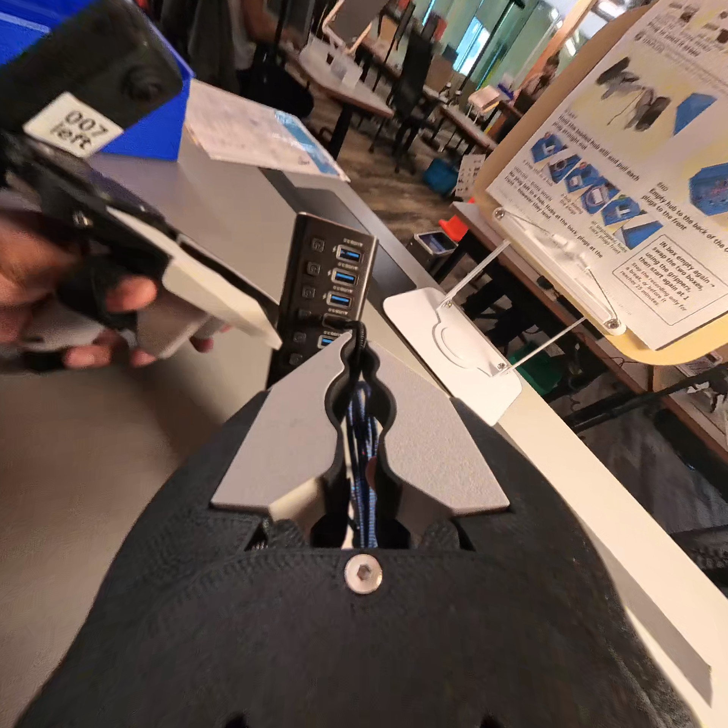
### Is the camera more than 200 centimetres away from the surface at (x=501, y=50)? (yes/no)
Yes.

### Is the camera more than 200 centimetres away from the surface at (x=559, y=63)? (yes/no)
Yes.

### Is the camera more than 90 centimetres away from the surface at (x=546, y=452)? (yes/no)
No.

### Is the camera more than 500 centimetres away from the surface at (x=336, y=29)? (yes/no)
No.

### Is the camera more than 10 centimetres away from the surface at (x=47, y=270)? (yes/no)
Yes.

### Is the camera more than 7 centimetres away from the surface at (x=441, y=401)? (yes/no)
Yes.

